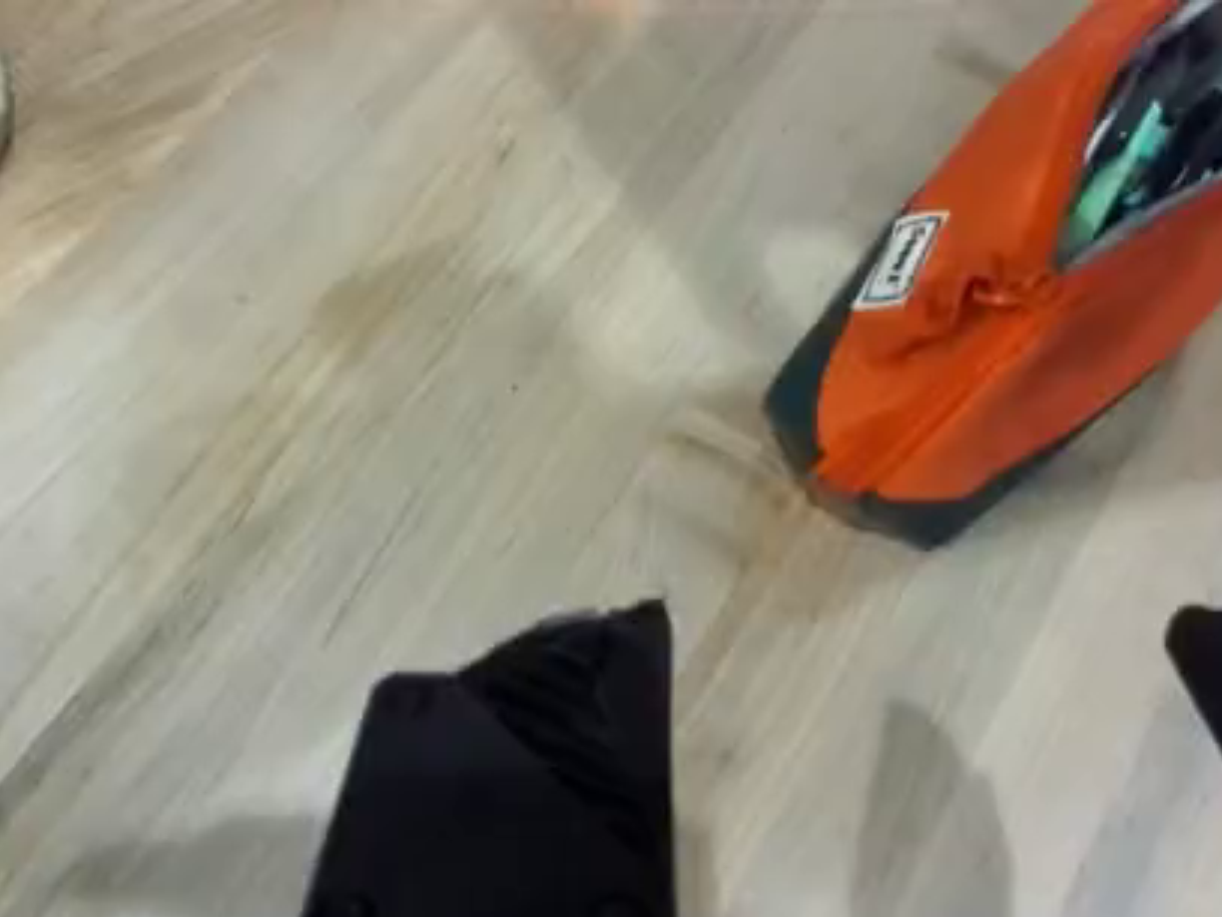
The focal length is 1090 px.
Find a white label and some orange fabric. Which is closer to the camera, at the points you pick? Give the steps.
White label: pixel (915, 229), depth ≈ 33.7 cm
Orange fabric: pixel (974, 370), depth ≈ 29.2 cm
Comparison: 29.2 < 33.7
Answer: orange fabric
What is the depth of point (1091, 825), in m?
0.340
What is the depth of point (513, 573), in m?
0.332
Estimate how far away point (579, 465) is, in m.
0.345
